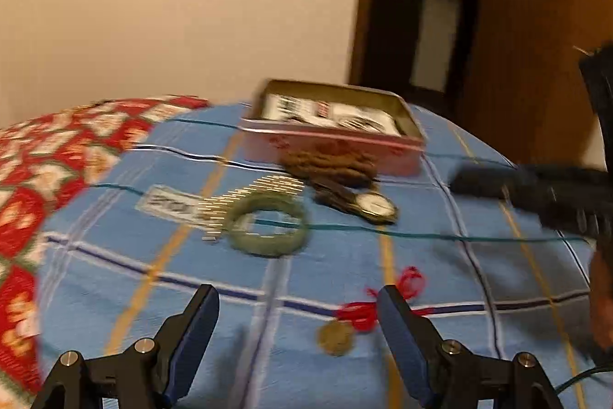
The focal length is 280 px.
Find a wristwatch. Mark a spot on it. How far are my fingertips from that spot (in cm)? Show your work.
Where the fingertips would meet: pixel (295, 289), depth ≈ 13.1 cm
Wristwatch: pixel (368, 204), depth ≈ 24.2 cm
Ahead = object depth - fingertip depth = 24.2 - 13.1 = 11.1 cm
Right of the fingertips ≈ 6.4 cm
Down from the fingertips ≈ -4.4 cm
Straight-line distance = sqrt(ahead^2 + right^2 + down^2) = sqrt(11.1^2 + 6.4^2 + (-4.4)^2) = 13.5 cm
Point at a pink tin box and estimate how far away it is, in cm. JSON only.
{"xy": [396, 155], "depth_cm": 28.4}
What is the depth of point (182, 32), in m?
1.101
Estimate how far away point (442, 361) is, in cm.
6.7
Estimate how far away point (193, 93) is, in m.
1.334
